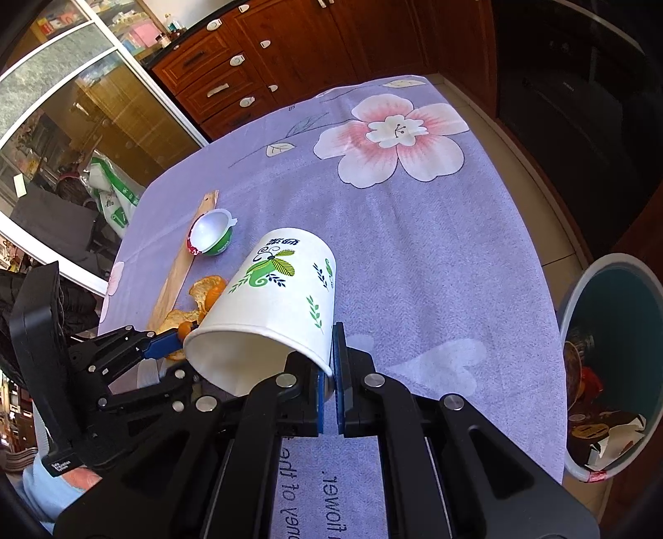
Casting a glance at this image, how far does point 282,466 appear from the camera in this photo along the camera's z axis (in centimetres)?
13.5

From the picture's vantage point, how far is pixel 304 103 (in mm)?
325

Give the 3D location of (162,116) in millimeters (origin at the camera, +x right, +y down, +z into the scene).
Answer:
(-791, -717, 865)

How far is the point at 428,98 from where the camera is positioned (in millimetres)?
241

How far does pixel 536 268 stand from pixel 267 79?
1.258 m

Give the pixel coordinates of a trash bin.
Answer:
(613, 365)

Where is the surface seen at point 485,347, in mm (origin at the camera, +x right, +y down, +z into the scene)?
(95, 49, 128)

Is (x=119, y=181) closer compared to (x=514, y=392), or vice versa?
(x=514, y=392)

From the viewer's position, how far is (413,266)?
0.167 meters

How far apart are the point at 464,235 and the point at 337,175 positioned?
12.8 centimetres

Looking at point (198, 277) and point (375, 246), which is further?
point (198, 277)

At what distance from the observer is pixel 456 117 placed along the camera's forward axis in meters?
0.214

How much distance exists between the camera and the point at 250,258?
12.9 centimetres

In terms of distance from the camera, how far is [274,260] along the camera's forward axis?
0.120 metres

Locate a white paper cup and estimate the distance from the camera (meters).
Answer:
(282, 307), 0.097 meters

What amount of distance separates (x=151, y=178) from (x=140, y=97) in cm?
41.1

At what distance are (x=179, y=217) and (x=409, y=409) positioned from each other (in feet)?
1.175

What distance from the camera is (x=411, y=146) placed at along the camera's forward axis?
21.4 cm
